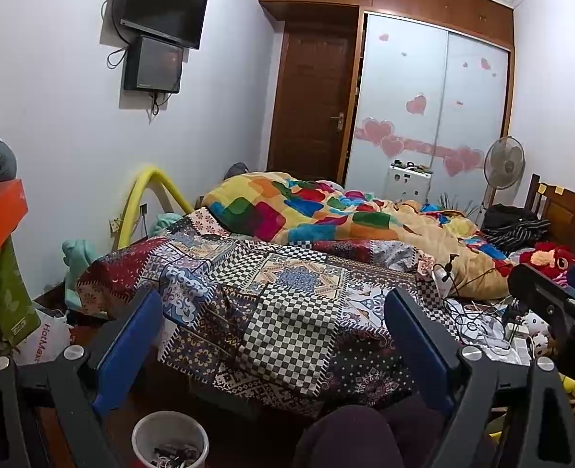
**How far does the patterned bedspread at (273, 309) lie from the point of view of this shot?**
It's 0.68 m away.

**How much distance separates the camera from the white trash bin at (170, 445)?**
0.64 m, roughly.

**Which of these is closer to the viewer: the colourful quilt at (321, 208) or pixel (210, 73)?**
Pretty sure it's the colourful quilt at (321, 208).

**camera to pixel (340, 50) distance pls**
2.77 m from the camera.

